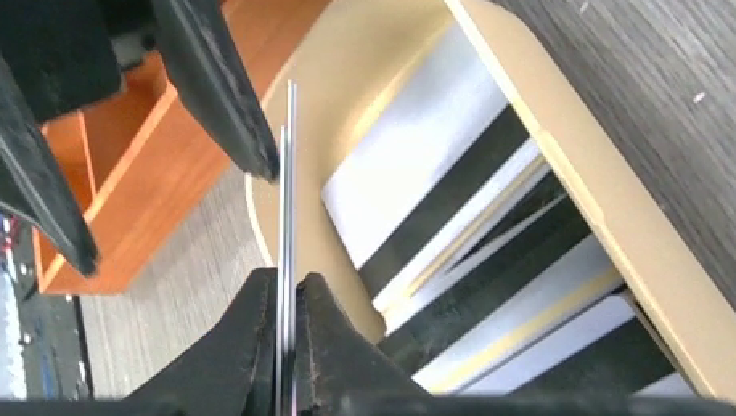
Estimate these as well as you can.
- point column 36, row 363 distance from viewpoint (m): 0.500
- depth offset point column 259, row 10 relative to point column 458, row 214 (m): 0.044
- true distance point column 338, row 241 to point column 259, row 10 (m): 0.089
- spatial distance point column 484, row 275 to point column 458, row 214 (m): 0.023
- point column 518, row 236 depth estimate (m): 0.186
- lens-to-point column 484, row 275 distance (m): 0.193
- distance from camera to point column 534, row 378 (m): 0.161
